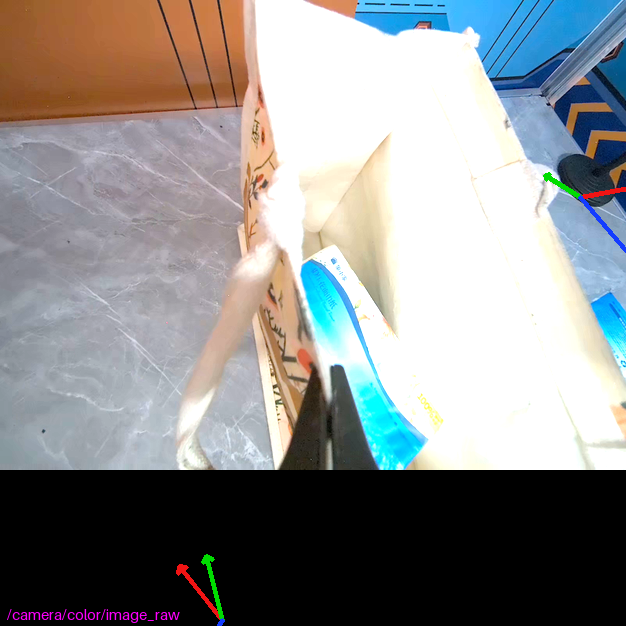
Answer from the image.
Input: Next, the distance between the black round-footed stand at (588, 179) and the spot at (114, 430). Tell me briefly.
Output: 0.879 m
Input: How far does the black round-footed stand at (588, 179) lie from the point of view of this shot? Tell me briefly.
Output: Looks like 0.510 m.
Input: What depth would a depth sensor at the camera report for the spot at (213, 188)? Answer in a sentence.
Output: Its depth is about 0.424 m.
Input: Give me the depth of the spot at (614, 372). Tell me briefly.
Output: Maybe 0.135 m.
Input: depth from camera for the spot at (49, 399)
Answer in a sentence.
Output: It's roughly 0.310 m from the lens.
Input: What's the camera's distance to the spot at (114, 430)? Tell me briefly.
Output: Maybe 0.304 m.
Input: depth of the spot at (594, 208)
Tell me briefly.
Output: 0.501 m.
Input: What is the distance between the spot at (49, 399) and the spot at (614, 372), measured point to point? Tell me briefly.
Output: Around 0.496 m.
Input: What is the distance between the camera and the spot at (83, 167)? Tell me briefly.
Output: Around 0.416 m.
